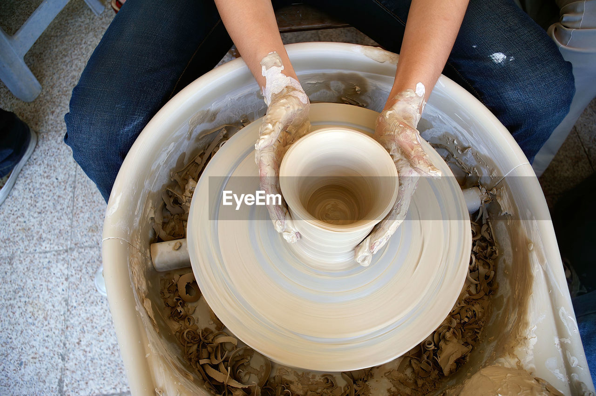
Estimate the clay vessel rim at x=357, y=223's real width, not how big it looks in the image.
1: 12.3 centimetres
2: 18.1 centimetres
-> 1
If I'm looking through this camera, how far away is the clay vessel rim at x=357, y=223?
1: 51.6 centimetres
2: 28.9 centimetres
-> 1
